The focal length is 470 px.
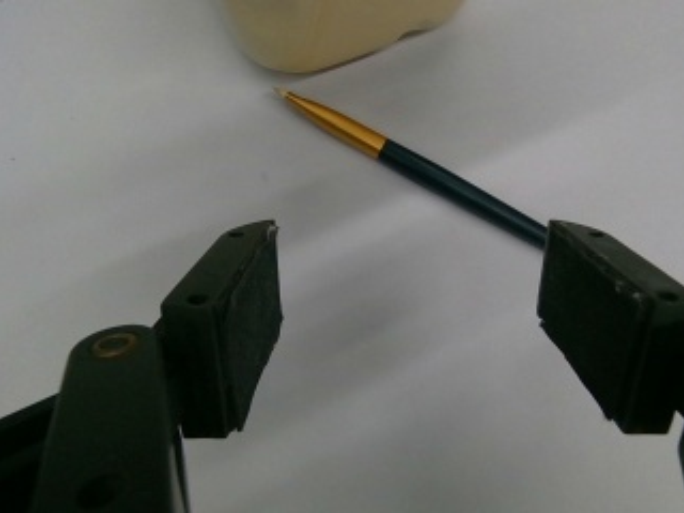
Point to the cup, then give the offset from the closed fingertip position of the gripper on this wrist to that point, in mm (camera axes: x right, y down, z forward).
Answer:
(338, 28), offset (-15, -62, 30)

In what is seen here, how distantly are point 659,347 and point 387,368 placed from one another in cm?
8.5

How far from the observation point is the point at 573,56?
0.163 m

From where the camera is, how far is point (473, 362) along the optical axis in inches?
5.64

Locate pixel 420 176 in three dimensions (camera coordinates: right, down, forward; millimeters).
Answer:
(26, -26, 150)

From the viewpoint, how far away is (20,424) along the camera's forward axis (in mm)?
66

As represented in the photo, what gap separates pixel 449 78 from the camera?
6.29 inches

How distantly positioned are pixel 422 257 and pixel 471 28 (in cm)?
8.6

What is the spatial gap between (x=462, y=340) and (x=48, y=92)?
153mm

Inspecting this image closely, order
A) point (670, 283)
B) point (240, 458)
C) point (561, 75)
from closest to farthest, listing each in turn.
point (670, 283)
point (240, 458)
point (561, 75)

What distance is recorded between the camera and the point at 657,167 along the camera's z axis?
6.15 inches

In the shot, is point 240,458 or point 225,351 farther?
point 240,458

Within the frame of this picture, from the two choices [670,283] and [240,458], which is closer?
[670,283]

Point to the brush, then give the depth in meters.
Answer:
[432,176], 0.149 meters

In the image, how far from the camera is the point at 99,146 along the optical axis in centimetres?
15.3

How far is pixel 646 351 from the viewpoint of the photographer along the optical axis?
0.225 feet

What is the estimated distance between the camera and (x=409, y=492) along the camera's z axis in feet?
0.448

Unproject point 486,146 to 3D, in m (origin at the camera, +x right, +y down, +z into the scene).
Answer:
(0.050, -0.038, 0.156)
